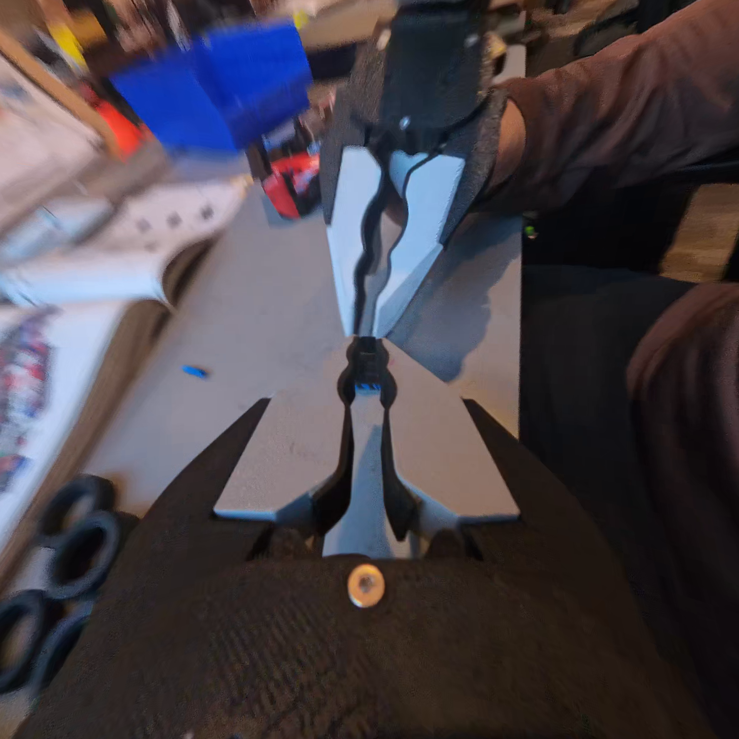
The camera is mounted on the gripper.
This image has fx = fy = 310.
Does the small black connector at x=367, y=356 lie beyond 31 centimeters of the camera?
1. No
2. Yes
1
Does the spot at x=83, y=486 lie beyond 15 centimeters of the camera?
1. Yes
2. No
1
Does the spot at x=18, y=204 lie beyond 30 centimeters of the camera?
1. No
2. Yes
2
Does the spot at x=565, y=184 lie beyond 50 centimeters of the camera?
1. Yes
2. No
2
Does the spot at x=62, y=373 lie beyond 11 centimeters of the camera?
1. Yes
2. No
1
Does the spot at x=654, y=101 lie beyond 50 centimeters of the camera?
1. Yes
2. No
2
